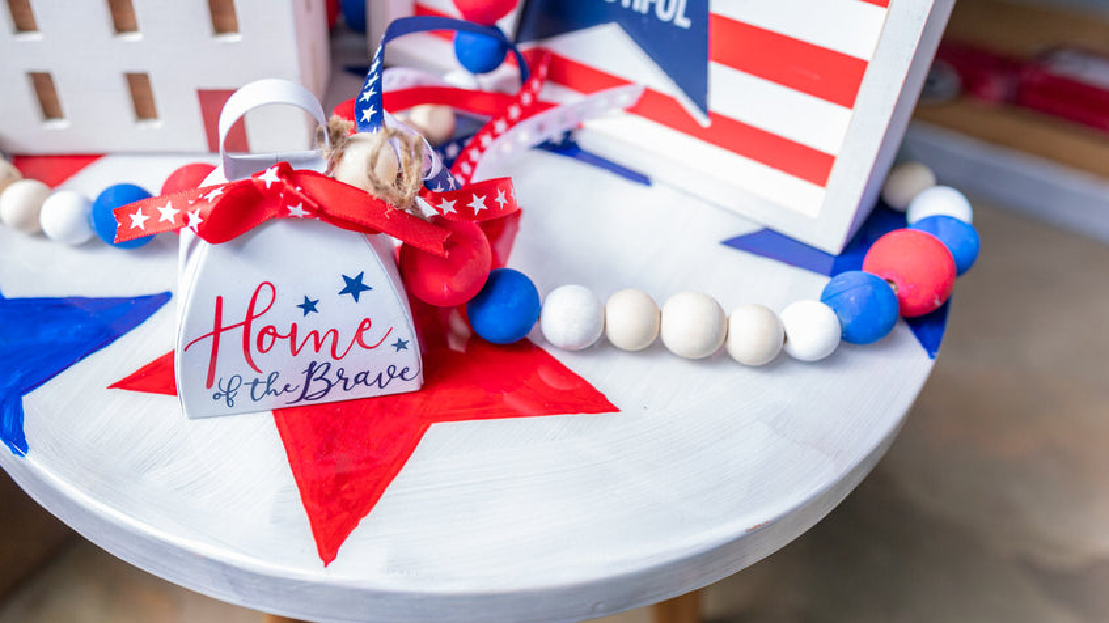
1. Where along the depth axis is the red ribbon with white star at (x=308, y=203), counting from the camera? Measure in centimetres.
Approximately 30.3 centimetres
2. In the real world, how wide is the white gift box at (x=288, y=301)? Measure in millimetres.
Approximately 66 millimetres
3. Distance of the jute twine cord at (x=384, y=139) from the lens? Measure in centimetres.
Approximately 31.5 centimetres
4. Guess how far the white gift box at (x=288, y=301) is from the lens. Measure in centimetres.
Approximately 32.2 centimetres
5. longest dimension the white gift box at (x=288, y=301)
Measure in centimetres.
Approximately 9.5 centimetres
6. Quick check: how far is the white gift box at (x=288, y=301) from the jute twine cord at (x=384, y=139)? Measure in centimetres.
Approximately 5.5 centimetres
